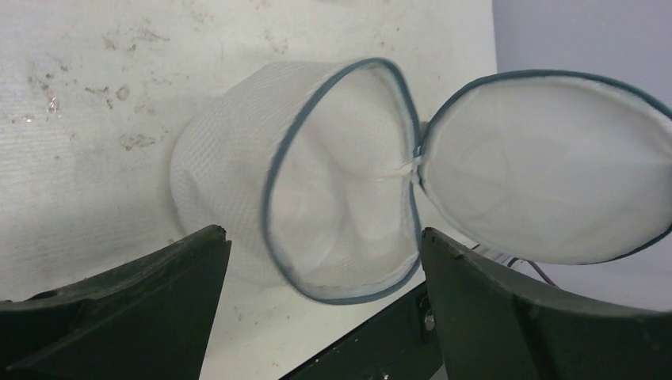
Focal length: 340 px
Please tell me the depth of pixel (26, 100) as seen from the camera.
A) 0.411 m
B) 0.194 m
B
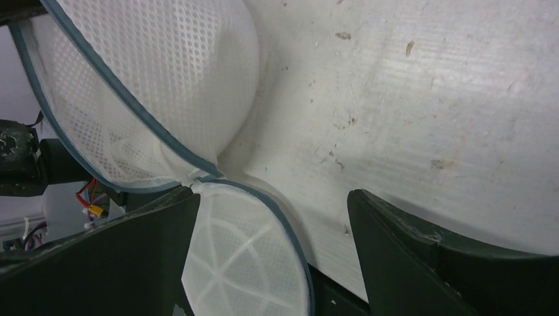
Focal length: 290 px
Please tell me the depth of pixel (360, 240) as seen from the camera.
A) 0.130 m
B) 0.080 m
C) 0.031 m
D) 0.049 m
A
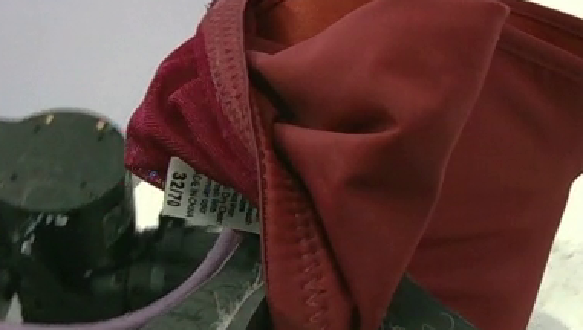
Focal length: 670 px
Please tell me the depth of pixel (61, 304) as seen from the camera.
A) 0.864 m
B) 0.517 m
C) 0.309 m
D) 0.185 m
C
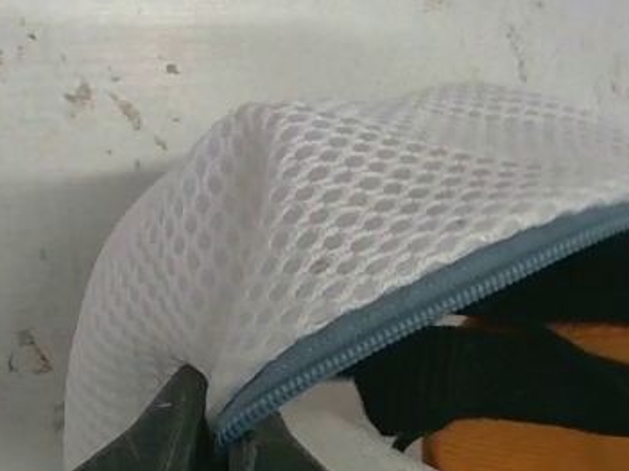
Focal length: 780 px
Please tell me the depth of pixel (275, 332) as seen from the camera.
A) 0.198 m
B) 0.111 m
B
